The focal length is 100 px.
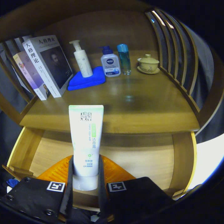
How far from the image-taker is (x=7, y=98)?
0.47 metres

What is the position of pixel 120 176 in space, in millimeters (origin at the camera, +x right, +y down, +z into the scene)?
(12, 69, 79)

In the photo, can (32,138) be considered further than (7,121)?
No

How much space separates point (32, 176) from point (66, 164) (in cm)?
29.2

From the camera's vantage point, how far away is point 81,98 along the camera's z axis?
0.30 metres

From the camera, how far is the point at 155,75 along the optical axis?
354mm

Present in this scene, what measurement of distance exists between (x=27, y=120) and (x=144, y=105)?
36.1cm

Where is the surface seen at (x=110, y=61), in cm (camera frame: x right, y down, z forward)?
(0.6, -19.4, 31.1)

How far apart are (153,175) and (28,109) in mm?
496

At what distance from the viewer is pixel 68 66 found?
366mm

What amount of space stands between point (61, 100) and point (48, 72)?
0.384ft

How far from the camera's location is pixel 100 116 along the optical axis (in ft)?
0.35

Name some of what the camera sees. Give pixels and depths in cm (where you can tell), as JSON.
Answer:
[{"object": "pulled-open drawer", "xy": [26, 148], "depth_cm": 24.2}, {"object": "blue cap", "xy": [107, 50], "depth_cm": 28.1}, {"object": "folded blue cloth", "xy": [87, 80], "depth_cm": 33.5}, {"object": "table", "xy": [135, 102], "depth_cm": 25.4}, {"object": "cleanser tube", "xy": [85, 142], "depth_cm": 10.7}, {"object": "slim clear blue bottle", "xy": [124, 59]}]

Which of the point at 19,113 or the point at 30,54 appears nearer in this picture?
the point at 30,54

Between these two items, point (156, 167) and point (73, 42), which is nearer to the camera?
point (156, 167)

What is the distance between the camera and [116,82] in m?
0.34

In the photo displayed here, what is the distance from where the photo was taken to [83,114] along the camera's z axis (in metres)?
0.10

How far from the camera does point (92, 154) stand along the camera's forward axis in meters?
0.11
